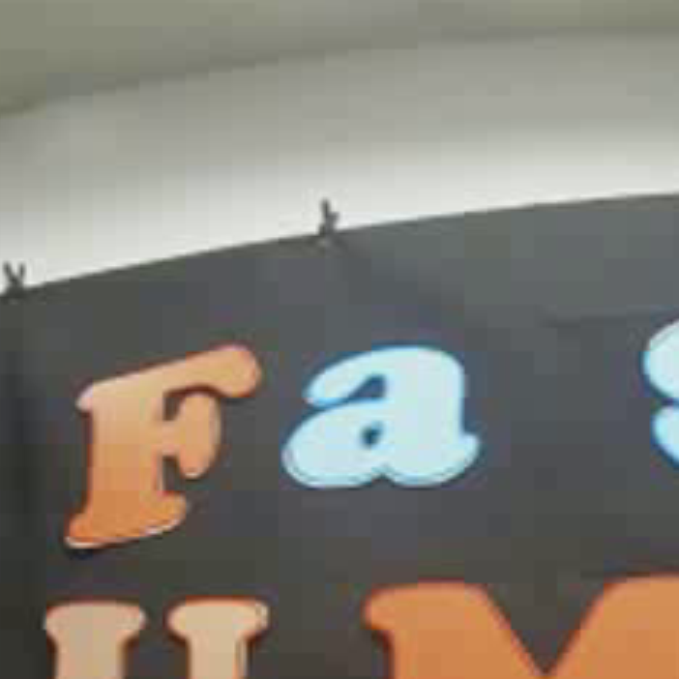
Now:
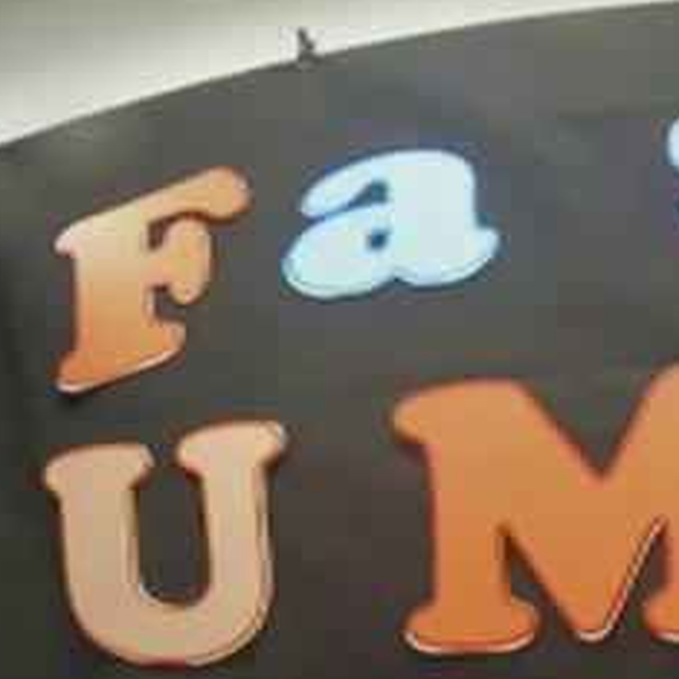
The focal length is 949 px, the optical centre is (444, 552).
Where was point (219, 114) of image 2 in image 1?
[240, 287]
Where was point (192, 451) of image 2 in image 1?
[183, 618]
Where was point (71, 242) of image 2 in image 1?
[92, 401]
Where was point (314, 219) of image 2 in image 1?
[316, 408]
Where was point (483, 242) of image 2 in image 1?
[465, 447]
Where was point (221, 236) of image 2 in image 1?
[230, 414]
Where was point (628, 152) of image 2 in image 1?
[609, 362]
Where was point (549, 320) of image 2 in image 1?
[516, 527]
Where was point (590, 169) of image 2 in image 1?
[572, 378]
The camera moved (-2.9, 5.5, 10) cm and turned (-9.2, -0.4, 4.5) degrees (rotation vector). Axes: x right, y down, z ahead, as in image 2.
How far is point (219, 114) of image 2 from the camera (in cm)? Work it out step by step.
In image 1: (240, 287)
Lens distortion: too large to triangulate
Depth by eye ≈ 104.9 cm
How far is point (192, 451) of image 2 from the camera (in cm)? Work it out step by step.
In image 1: (183, 618)
Lens distortion: too large to triangulate
Depth by eye ≈ 98.7 cm
